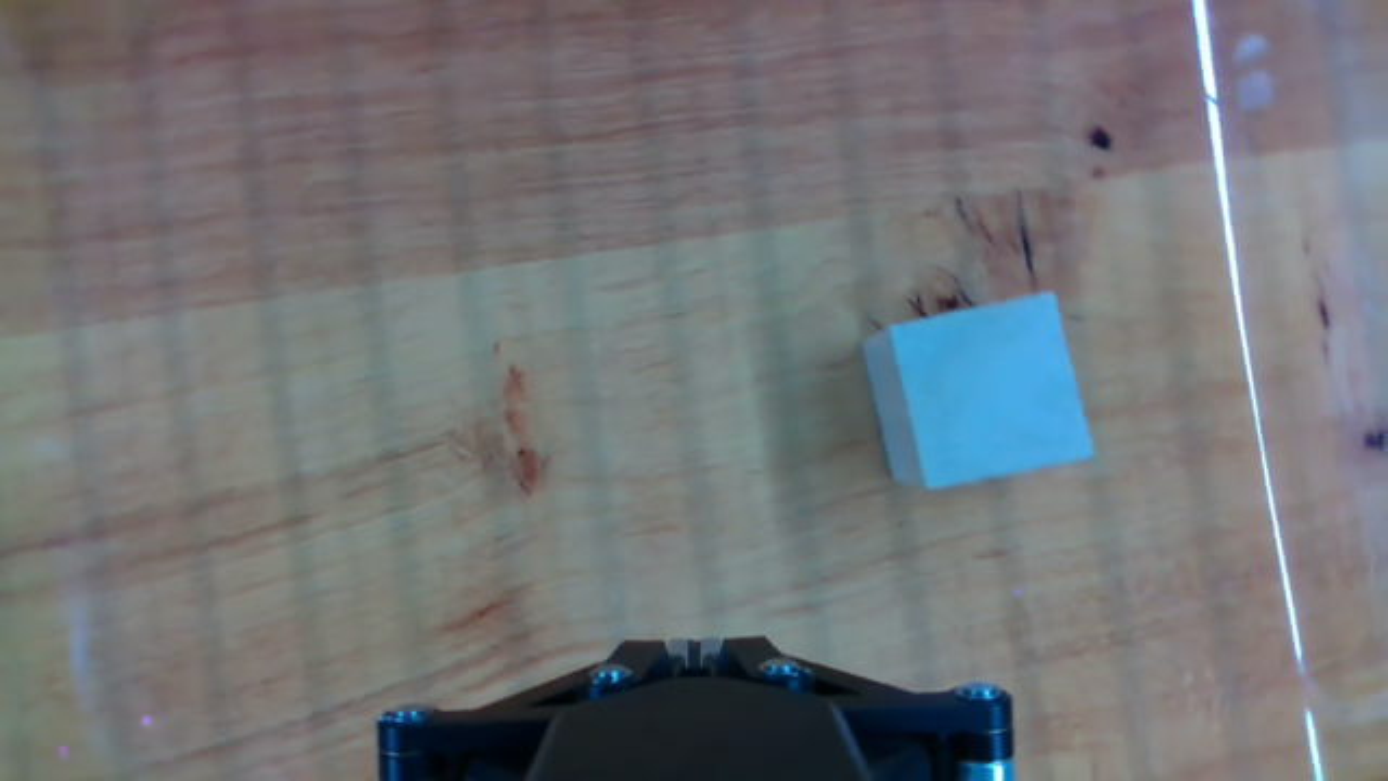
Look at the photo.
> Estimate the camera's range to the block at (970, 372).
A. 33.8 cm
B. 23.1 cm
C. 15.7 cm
A
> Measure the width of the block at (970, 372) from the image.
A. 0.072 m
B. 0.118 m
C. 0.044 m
A
